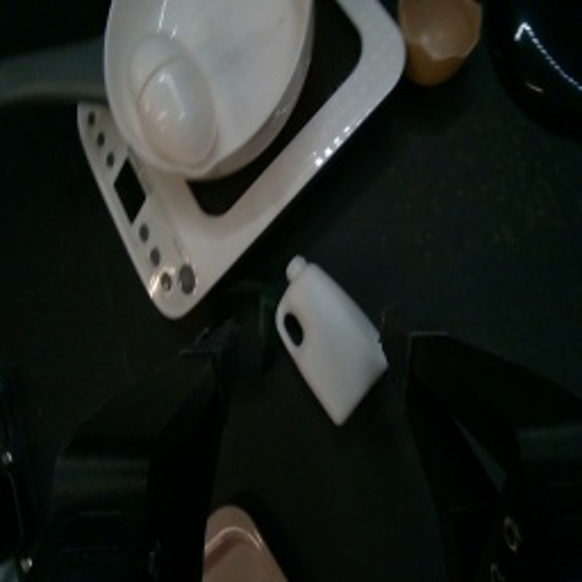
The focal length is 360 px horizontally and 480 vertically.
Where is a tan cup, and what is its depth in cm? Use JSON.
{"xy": [444, 30], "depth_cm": 20.2}
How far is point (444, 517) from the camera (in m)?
0.103
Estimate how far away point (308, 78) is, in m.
0.201
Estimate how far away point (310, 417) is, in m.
0.215
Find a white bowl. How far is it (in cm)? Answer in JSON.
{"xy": [210, 80], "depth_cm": 21.0}
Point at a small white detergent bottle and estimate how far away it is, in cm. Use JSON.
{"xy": [330, 339], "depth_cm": 19.2}
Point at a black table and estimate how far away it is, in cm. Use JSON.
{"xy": [487, 208], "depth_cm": 20.1}
